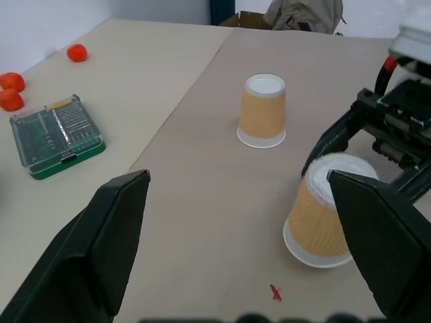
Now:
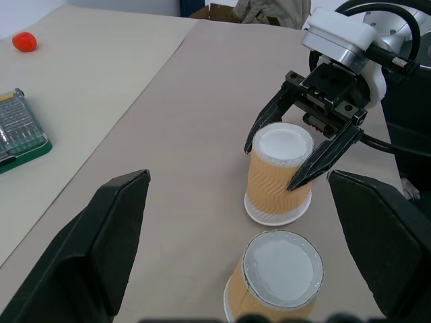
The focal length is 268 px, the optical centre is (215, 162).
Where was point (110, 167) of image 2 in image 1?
[159, 166]
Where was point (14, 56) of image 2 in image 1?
[68, 66]
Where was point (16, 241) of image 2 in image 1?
hidden
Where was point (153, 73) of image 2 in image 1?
[194, 80]
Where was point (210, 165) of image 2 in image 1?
[251, 165]
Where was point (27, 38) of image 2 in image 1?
[79, 49]
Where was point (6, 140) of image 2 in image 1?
[68, 140]
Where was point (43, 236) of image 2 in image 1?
hidden
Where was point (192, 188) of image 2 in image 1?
[236, 186]
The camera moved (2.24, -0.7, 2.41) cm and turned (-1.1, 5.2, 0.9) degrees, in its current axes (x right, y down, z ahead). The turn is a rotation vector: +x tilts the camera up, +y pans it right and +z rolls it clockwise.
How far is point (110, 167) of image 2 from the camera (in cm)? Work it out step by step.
In image 1: (159, 166)
Lens distortion: small
Corrected for the turn = (159, 166) rotated by (1.1, -5.2, -0.9) degrees = (133, 162)
Shift in x = 133 − 110 = 23 px
Pixels from centre = 133 − 215 = -82 px
Depth = (focal length × move right − pixels from centre × move ahead) / shift = (268 × 2.24 − (-82) × 2.41) / 23 = (600.32 − (-197.62)) / 23 = 797.94 / 23 = 34.7 cm
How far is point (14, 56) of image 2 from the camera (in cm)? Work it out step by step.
In image 1: (68, 66)
Lens distortion: too large to triangulate
Depth by eye ≈ 55.4 cm
